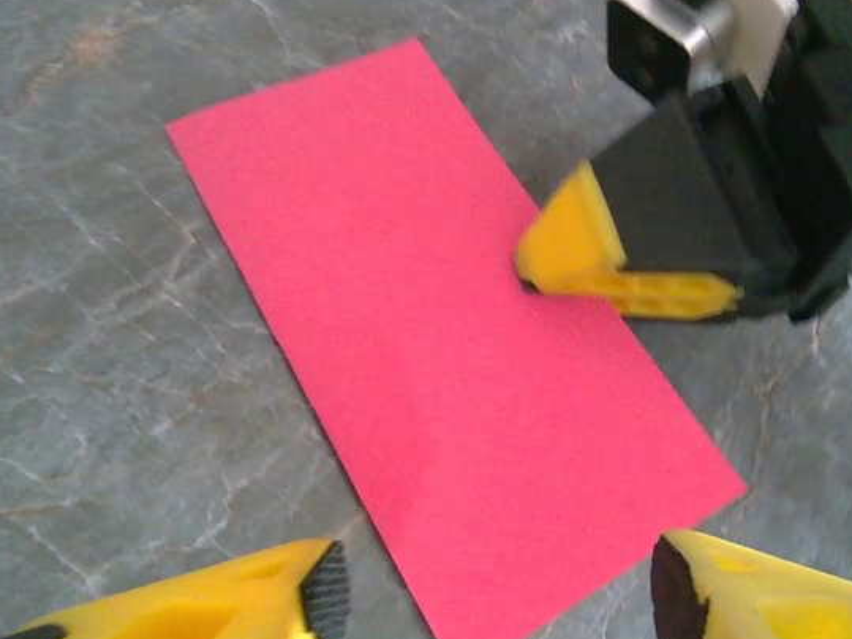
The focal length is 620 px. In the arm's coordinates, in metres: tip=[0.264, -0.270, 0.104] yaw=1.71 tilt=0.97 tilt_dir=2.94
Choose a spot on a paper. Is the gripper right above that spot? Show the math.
Paper: pixel (519, 451)
Going straight down, the gripper lands at: (351, 595)
Gap right in the image ≈ 0.051 m
Gap up in the image ≈ 0.044 m
Image right, in the arm's axes = (cos(yaw), sin(yaw)) = (cos(1.71), sin(1.71)) = (-0.139, 0.990)
Image up, in the arm's axes = (-sin(yaw), cos(yaw)) = (-0.990, -0.139)
Move = gap right × image right + gap up × image up = 0.051 × (-0.139, 0.990) + 0.044 × (-0.990, -0.139) = (-0.051, 0.044) m
Target = tip + move = (0.264, -0.270) + (-0.051, 0.044) = (0.213, -0.226) m
Length of the move = √((-0.051)² + 0.044²) = 0.067 m
Lined up (within 0.02 m)? 0.067 ≥ 0.02, so no
